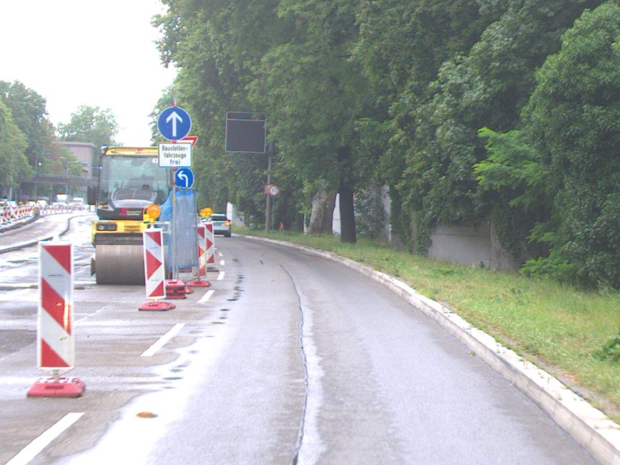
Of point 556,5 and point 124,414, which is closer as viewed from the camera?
point 124,414

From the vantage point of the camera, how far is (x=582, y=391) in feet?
51.6

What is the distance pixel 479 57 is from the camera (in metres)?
46.4

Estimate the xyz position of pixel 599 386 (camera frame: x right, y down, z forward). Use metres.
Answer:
(2.34, 1.24, 16.20)

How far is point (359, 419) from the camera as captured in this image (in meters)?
14.7

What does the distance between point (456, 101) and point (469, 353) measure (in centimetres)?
2418

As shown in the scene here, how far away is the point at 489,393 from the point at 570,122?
18189 millimetres

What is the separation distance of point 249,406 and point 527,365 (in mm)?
3782

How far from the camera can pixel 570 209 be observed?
1741 inches

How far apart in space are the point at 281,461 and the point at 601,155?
73.8 ft

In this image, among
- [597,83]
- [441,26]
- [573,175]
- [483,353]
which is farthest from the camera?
[441,26]

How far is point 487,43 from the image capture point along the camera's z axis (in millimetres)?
50113

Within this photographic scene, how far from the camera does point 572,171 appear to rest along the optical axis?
4246 cm

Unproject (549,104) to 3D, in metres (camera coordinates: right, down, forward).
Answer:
(4.83, -2.57, 40.54)

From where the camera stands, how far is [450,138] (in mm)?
49656

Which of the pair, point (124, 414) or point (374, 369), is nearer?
point (124, 414)

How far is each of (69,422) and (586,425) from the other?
145 inches

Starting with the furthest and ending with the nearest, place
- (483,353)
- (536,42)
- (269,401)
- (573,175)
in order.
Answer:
(536,42) > (573,175) > (483,353) > (269,401)

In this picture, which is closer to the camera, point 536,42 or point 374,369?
point 374,369

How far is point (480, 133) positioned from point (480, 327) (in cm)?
2166

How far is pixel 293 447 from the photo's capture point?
12909mm

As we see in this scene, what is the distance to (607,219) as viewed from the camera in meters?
35.1

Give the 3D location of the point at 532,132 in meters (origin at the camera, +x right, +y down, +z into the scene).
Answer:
(4.79, -2.14, 43.24)
